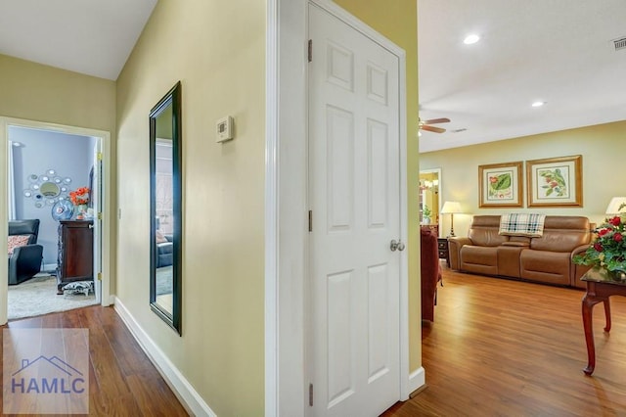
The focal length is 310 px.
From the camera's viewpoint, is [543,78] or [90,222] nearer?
[543,78]

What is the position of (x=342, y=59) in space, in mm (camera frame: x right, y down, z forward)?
(144, -721, 1512)

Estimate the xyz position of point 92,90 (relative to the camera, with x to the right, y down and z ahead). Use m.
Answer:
(-2.51, -1.34, 3.56)

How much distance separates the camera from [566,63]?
3145 millimetres

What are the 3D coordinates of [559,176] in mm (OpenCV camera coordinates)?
(4131, -532, 5230)

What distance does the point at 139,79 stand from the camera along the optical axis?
9.37ft

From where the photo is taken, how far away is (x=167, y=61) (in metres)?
2.23

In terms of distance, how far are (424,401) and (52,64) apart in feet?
14.8

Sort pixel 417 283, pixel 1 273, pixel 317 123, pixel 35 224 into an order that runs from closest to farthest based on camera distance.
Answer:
pixel 317 123 → pixel 417 283 → pixel 1 273 → pixel 35 224

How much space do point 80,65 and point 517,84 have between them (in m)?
4.89

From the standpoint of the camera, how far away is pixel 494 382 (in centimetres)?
200

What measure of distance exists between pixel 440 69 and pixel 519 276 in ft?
11.5

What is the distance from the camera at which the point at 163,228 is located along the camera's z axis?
7.36 feet

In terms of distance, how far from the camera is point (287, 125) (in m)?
1.20

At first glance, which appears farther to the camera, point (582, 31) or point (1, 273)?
point (1, 273)

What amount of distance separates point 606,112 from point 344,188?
5.27 meters

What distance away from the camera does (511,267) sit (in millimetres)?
4984

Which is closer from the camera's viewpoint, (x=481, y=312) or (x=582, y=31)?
(x=582, y=31)

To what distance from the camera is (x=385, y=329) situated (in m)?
1.72

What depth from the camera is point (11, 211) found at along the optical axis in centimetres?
534

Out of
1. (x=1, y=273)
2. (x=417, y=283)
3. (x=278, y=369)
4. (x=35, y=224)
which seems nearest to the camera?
(x=278, y=369)

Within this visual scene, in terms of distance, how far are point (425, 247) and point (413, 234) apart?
3.58ft

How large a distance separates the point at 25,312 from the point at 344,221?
3.88 metres
